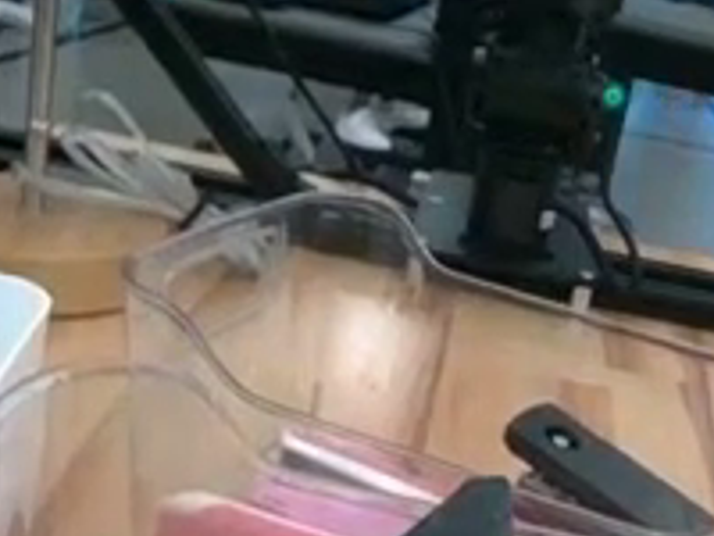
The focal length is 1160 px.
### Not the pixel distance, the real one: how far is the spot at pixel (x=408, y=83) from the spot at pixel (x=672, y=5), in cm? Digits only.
39.3

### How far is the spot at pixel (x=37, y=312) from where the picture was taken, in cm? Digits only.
42.3

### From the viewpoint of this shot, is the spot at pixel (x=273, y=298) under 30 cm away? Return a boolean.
false

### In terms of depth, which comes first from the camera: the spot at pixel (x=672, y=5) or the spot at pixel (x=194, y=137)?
spot at pixel (x=194, y=137)

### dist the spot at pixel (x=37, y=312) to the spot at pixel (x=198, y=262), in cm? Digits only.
25.2

